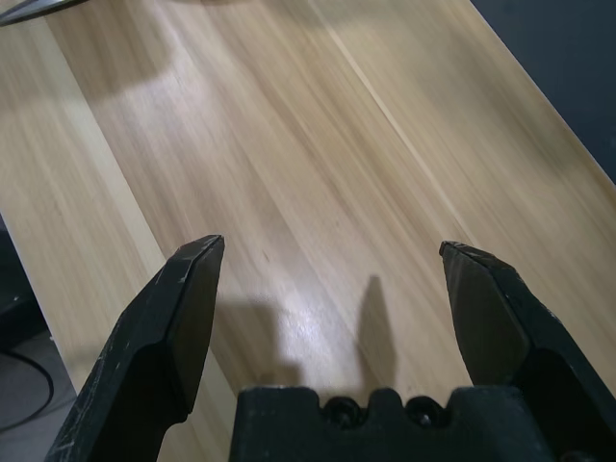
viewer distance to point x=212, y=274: 11.3 centimeters
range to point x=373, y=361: 16.7 centimeters
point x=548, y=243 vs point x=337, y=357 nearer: point x=337, y=357
